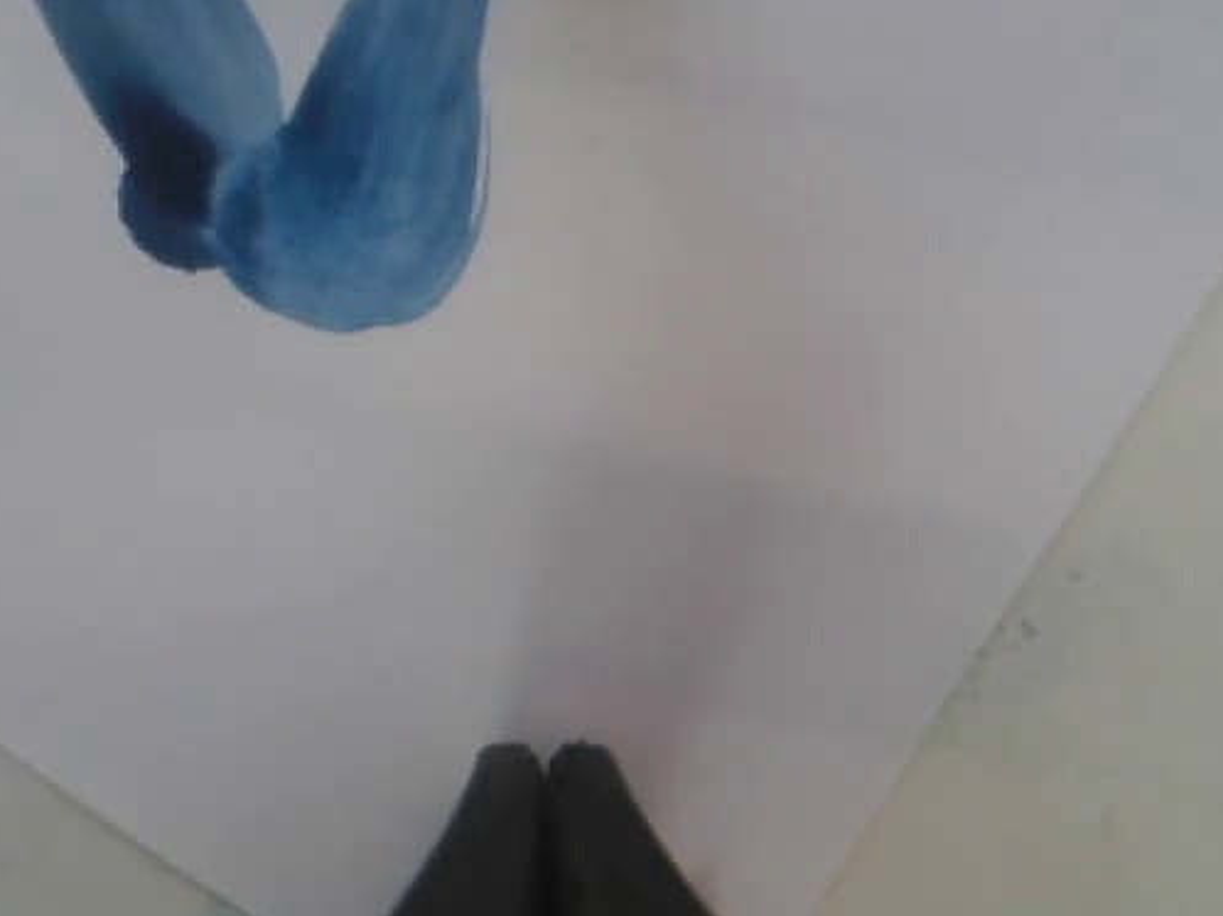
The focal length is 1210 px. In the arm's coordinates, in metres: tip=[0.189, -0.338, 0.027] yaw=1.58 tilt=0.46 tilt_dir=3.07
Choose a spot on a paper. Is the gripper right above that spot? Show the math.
Paper: at (843, 259)
Where the gripper would land: (537, 819)
Offset right in the image ≈ 0.035 m
Offset up in the image ≈ 0.063 m
Image right, in the arm's axes = (cos(yaw), sin(yaw)) = (cos(1.58), sin(1.58)) = (-0.009, 1.000)
Image up, in the arm's axes = (-sin(yaw), cos(yaw)) = (-1.000, -0.009)
Move = offset right × image right + offset up × image up = 0.035 × (-0.009, 1.000) + 0.063 × (-1.000, -0.009) = (-0.063, 0.034) m
Target = tip + move = (0.189, -0.338) + (-0.063, 0.034) = (0.126, -0.304) m
Distance to move = √((-0.063)² + 0.034²) = 0.072 m
Lined up (within 0.02 m)? 0.072 ≥ 0.02, so no
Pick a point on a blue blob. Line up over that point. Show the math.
Blue blob: at (337, 212)
Where the gripper would land: (537, 819)
Offset right in the image ≈ -0.022 m
Offset up in the image ≈ 0.067 m
Image right, in the arm's axes = (cos(yaw), sin(yaw)) = (cos(1.58), sin(1.58)) = (-0.009, 1.000)
Image up, in the arm's axes = (-sin(yaw), cos(yaw)) = (-1.000, -0.009)
Move = offset right × image right + offset up × image up = -0.022 × (-0.009, 1.000) + 0.067 × (-1.000, -0.009) = (-0.067, -0.023) m
Target = tip + move = (0.189, -0.338) + (-0.067, -0.023) = (0.122, -0.361) m
Distance to move = √((-0.067)² + (-0.023)²) = 0.071 m
Lined up already (within 0.02 m)? 0.071 ≥ 0.02, so no
